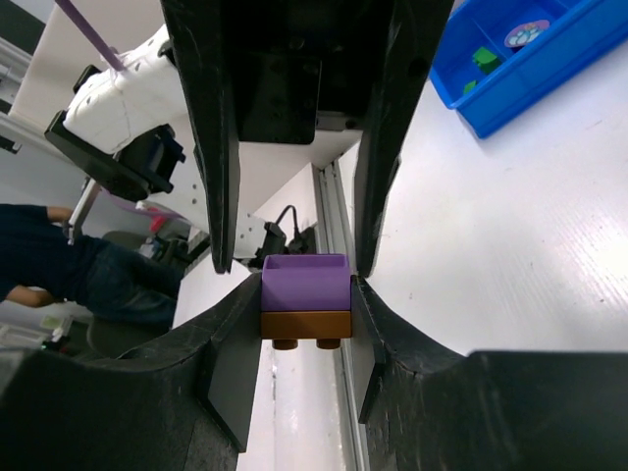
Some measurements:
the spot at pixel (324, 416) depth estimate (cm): 55
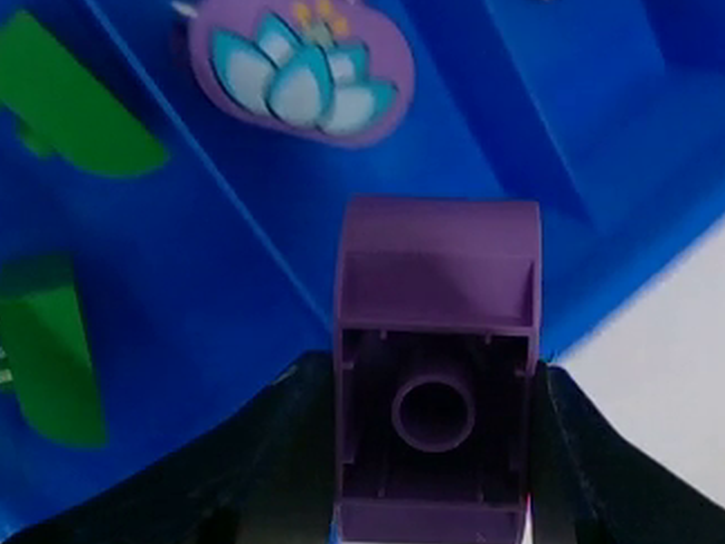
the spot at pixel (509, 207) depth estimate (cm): 14
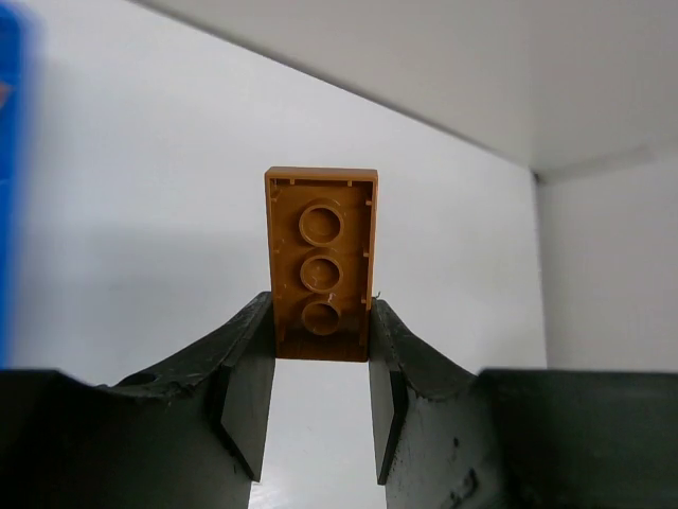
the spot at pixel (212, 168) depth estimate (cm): 41
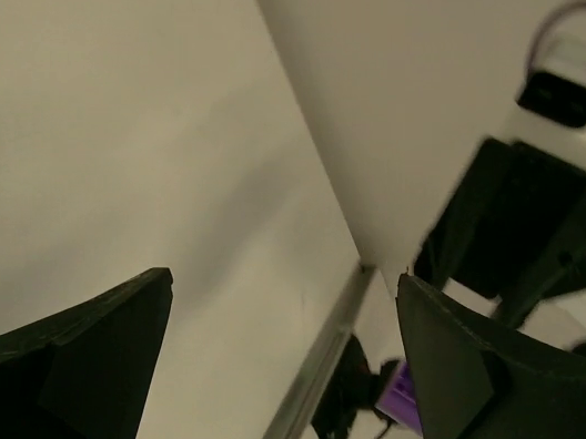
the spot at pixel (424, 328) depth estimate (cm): 11
